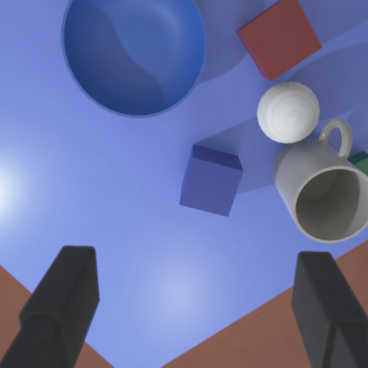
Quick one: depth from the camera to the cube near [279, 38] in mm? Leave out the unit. 374
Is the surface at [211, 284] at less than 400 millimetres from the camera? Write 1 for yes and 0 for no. 0
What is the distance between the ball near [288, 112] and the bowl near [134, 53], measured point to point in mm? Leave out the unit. 182
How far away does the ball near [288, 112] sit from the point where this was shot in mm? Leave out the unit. 392
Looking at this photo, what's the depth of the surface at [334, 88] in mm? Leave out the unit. 445
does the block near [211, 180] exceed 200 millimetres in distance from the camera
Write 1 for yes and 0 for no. 1
